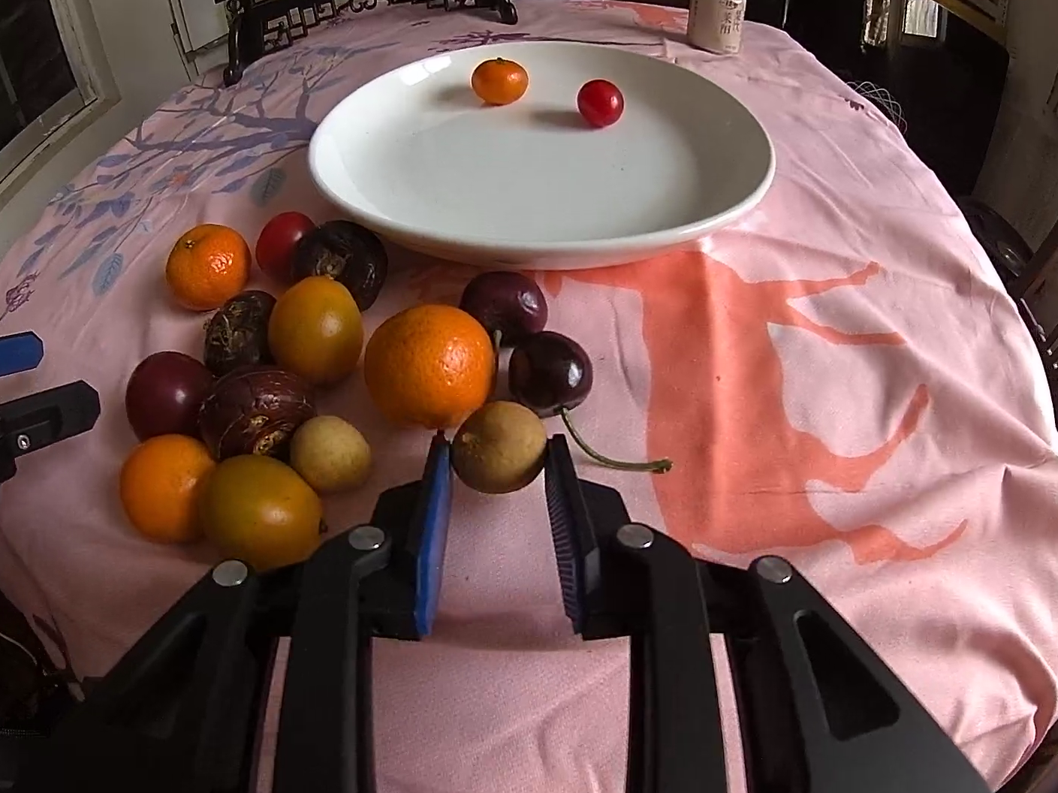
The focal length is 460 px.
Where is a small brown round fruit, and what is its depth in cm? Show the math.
Pixel: (498, 451)
Opposite edges: (475, 489), (525, 408)
Size in the image = √((525 - 475)² + (489 - 408)²) = 95 px
Physical size ≈ 2.5 cm
Depth = focal length × physical size / size in the image = 460 × 2.5 / 95 = 12.1 cm
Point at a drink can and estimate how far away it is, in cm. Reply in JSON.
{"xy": [718, 4], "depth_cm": 36.8}
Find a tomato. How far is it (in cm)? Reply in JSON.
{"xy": [602, 105], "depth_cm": 25.0}
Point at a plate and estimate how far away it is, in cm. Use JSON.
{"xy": [456, 176], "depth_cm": 23.7}
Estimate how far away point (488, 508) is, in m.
0.134
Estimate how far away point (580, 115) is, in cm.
27.8
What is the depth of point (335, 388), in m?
0.163
